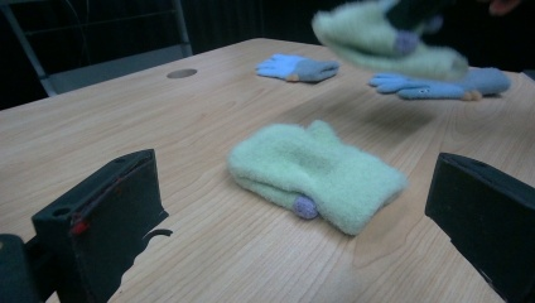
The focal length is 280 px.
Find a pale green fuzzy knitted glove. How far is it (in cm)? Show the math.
Position in the image: (292, 163)
Edges: (251, 137), (382, 206)
Apparent span = sqrt((382 - 251)**2 + (206 - 137)**2) = 148 px
Actual span ~ 10.1 cm
Distance = focal length * actual span / apparent span = 280 * 10.1 / 148 = 19.1 cm
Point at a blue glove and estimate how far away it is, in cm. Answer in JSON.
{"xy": [294, 68], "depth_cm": 38.7}
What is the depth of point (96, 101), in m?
0.373
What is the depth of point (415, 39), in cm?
19.4
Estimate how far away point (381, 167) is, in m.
0.177
